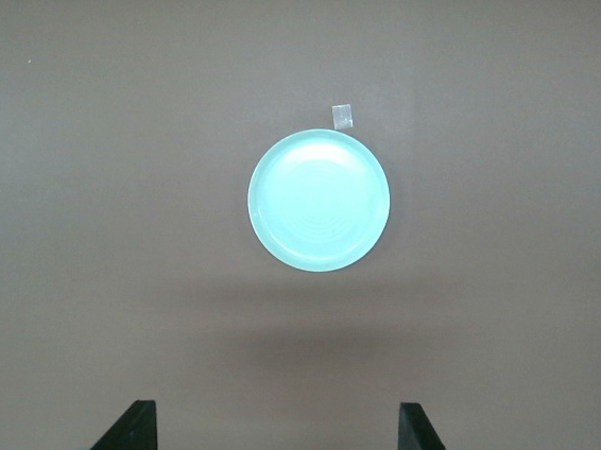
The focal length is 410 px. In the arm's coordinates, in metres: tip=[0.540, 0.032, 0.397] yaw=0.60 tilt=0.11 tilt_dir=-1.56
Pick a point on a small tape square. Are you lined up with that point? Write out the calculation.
Small tape square: at (341, 117)
Going straight down, the gripper lands at: (314, 250)
Error right in the picture ≈ 0.035 m
Error up in the picture ≈ 0.172 m
Picture right, in the arm's axes = (cos(yaw), sin(yaw)) = (cos(0.60), sin(0.60)) = (0.825, 0.565)
Picture up, in the arm's axes = (-sin(yaw), cos(yaw)) = (-0.565, 0.825)
Move = error right · picture right + error up · picture up = 0.035 · (0.825, 0.565) + 0.172 · (-0.565, 0.825) = (-0.068, 0.162) m
New position = tip + move = (0.540, 0.032) + (-0.068, 0.162) = (0.472, 0.194) m
Distance to move = √((-0.068)² + 0.162²) = 0.176 m
Lined up (within 0.02 m)? 0.176 ≥ 0.02, so no
